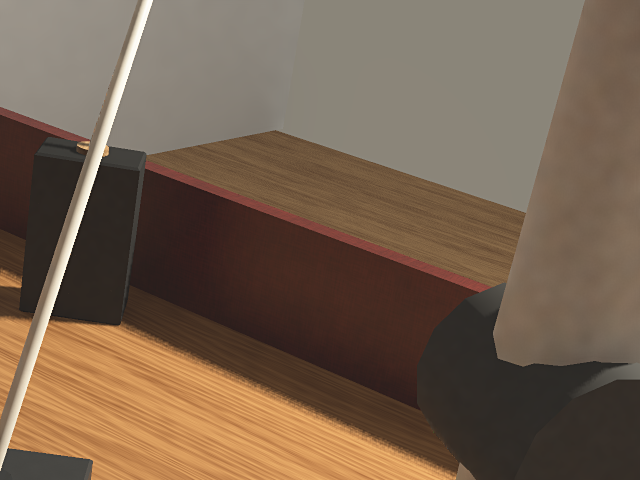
pixel (133, 437) distance from lens: 83.5 centimeters
pixel (51, 446) range from camera: 80.5 centimeters
dist pixel (51, 446) to pixel (38, 267): 21.8 centimeters
camera distance difference pixel (25, 214) vs pixel (589, 235): 61.5 centimeters
deeper of pixel (34, 326) and pixel (38, 267): Pixel (38, 267)
sensor-to-pixel (239, 88) distance: 510.6 centimeters
